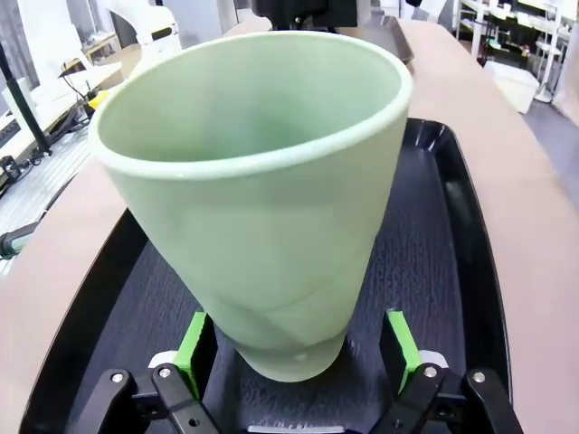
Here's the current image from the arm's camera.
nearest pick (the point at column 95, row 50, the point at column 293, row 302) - The point at column 293, row 302
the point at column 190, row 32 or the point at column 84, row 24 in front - The point at column 84, row 24
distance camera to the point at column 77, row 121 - 75.8 cm
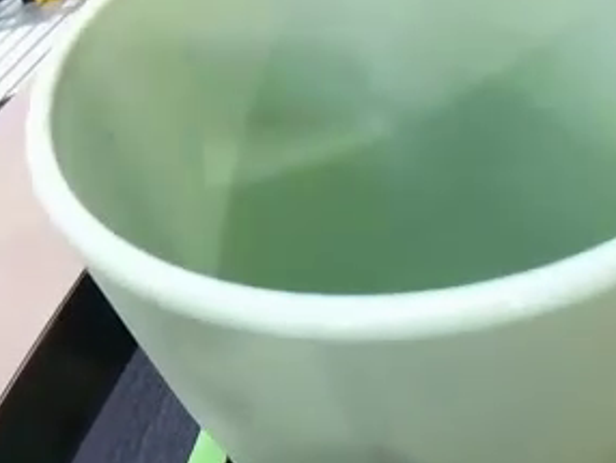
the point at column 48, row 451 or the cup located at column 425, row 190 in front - The cup located at column 425, row 190
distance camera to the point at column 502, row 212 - 13.3 cm
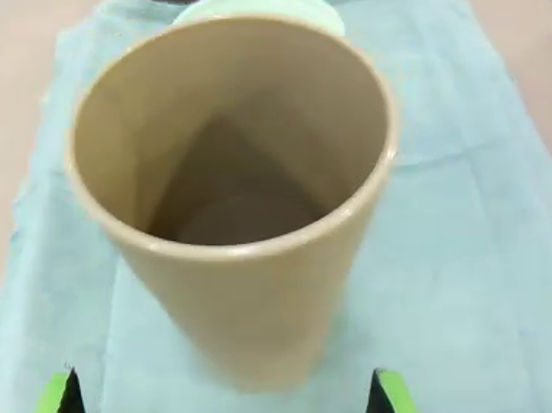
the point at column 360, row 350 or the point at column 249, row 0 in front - The point at column 360, row 350
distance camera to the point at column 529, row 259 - 27.8 cm
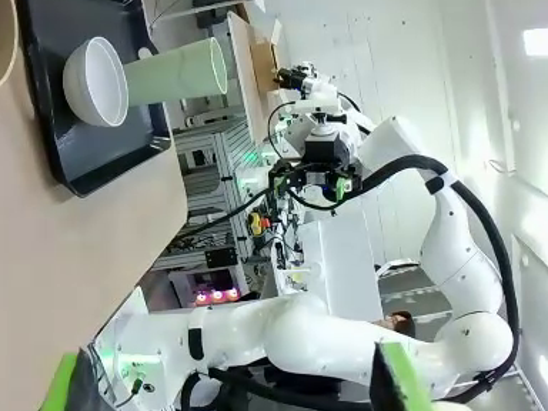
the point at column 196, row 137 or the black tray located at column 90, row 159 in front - The black tray located at column 90, row 159
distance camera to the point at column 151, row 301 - 297.7 cm
